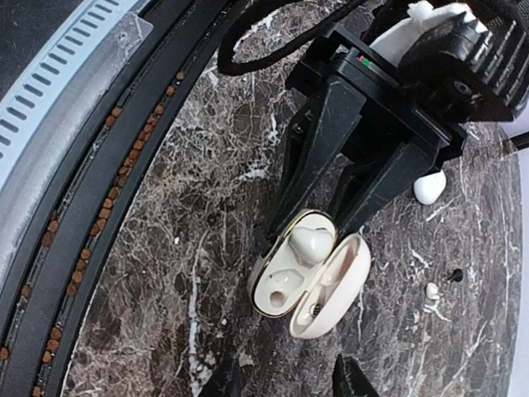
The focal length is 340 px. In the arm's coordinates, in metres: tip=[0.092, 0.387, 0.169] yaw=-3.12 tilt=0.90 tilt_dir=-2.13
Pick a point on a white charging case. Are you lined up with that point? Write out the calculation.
White charging case: pixel (319, 290)
Where the gripper would land if it went straight down: (161, 322)
Error right in the picture ~ 0.039 m
Error up in the picture ~ 0.025 m
Picture right, in the arm's axes = (cos(yaw), sin(yaw)) = (cos(-3.12), sin(-3.12)) = (-1.000, -0.022)
Picture up, in the arm's axes = (-sin(yaw), cos(yaw)) = (0.022, -1.000)
Move = error right * picture right + error up * picture up = 0.039 * (-1.000, -0.022) + 0.025 * (0.022, -1.000) = (-0.038, -0.026) m
New position = tip + move = (0.092, 0.387) + (-0.038, -0.026) = (0.054, 0.361) m
Distance to move = sqrt((-0.038)**2 + (-0.026)**2) = 0.046 m
Lined up (within 0.02 m)? 0.046 >= 0.02, so no
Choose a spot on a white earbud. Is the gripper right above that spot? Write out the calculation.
White earbud: pixel (429, 188)
Where the gripper would land if it went straight down: (161, 322)
Error right in the picture ~ 0.302 m
Error up in the picture ~ 0.142 m
Picture right, in the arm's axes = (cos(yaw), sin(yaw)) = (cos(-3.12), sin(-3.12)) = (-1.000, -0.022)
Picture up, in the arm's axes = (-sin(yaw), cos(yaw)) = (0.022, -1.000)
Move = error right * picture right + error up * picture up = 0.302 * (-1.000, -0.022) + 0.142 * (0.022, -1.000) = (-0.299, -0.149) m
New position = tip + move = (0.092, 0.387) + (-0.299, -0.149) = (-0.207, 0.238) m
Distance to move = sqrt((-0.299)**2 + (-0.149)**2) = 0.334 m
Lined up (within 0.02 m)? 0.334 >= 0.02, so no
